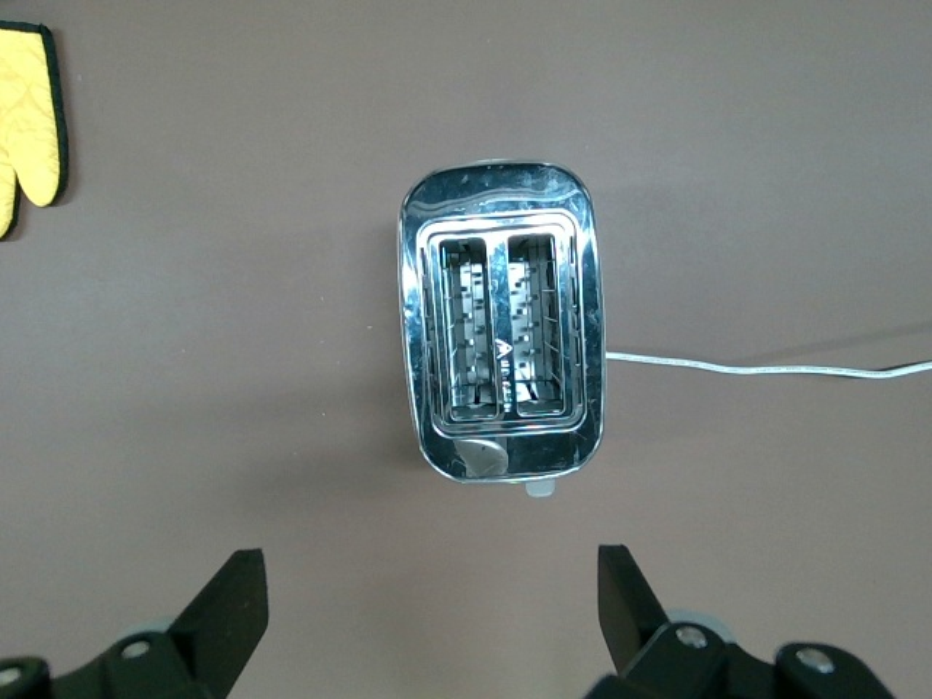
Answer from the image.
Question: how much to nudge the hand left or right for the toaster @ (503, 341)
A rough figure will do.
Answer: Right 4 cm.

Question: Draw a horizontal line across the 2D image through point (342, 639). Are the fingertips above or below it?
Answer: Above.

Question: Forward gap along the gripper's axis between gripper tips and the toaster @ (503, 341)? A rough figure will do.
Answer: ~28 cm.

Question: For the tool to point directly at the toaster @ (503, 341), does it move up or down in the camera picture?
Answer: Up.

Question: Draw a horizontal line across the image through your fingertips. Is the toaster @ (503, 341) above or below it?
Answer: Above.

